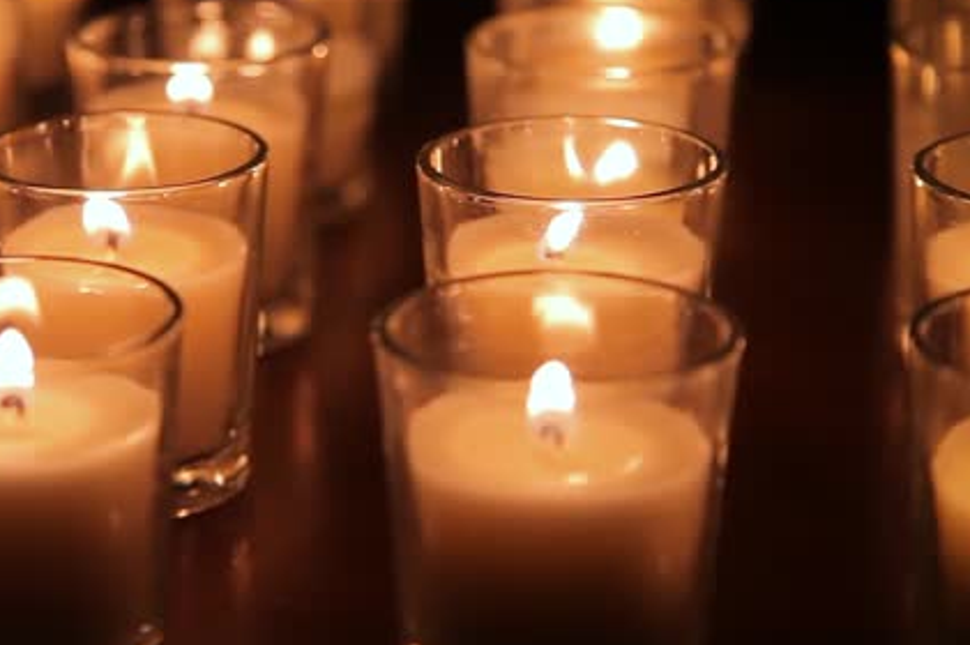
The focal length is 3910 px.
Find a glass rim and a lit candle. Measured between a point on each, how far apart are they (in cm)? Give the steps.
Glass rim: pixel (616, 279), depth: about 62.7 cm
Lit candle: pixel (556, 542), depth: about 59.9 cm
Difference across the image: about 4.2 cm
Depth difference = 62.7 - 59.9 = 2.8 cm
Straight-line distance = sqrt(difference across the image^2 + depth difference^2) = sqrt(4.2^2 + 2.8^2) = 5.0 cm
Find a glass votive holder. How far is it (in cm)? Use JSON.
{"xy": [14, 489], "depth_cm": 61.2}
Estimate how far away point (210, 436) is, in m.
0.70
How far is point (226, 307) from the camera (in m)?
0.70
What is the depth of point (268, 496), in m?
0.71
